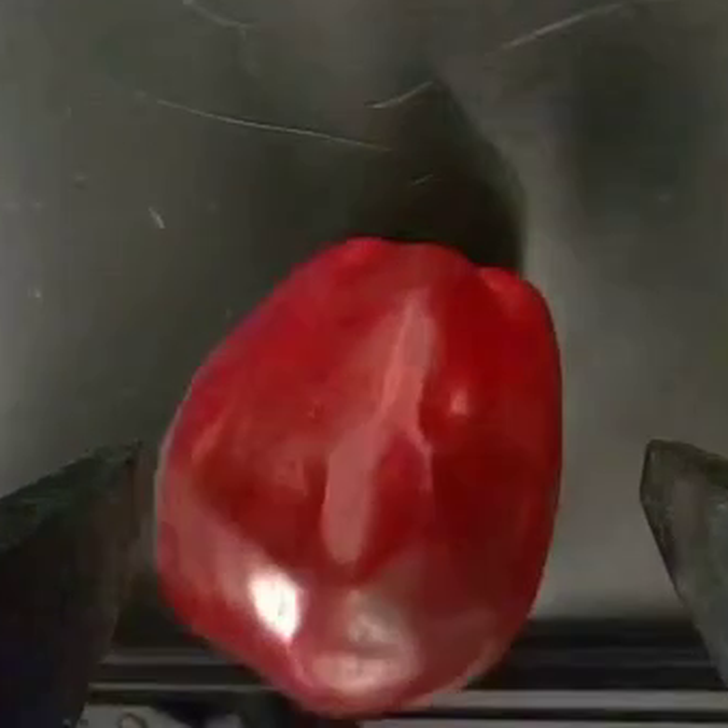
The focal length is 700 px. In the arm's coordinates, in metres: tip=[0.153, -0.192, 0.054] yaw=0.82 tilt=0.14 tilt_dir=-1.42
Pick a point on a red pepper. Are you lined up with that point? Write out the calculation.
Red pepper: pixel (362, 500)
Where the gripper would land: (400, 468)
Error right in the picture ~ -0.005 m
Error up in the picture ~ -0.001 m
Picture right, in the arm's axes = (cos(yaw), sin(yaw)) = (cos(0.82), sin(0.82)) = (0.682, 0.731)
Picture up, in the arm's axes = (-sin(yaw), cos(yaw)) = (-0.731, 0.682)
Move = error right * picture right + error up * picture up = -0.005 * (0.682, 0.731) + (-0.001) * (-0.731, 0.682) = (-0.003, -0.004) m
Goal = tip + move = (0.153, -0.192) + (-0.003, -0.004) = (0.150, -0.196) m
Length of the move = sqrt((-0.003)**2 + (-0.004)**2) = 0.005 m
Lined up (within 0.02 m)? 0.005 < 0.02, so yes
